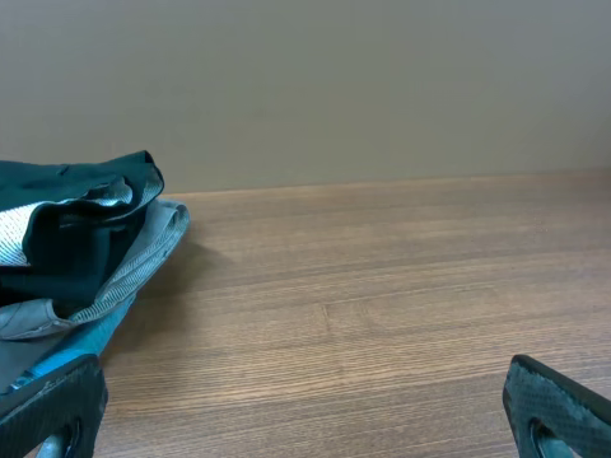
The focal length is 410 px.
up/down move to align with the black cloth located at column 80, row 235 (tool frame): down 0.051 m
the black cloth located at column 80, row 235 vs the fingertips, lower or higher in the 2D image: higher
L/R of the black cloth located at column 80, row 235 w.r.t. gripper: left
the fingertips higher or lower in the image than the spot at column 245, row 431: higher
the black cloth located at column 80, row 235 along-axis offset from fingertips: 0.172 m
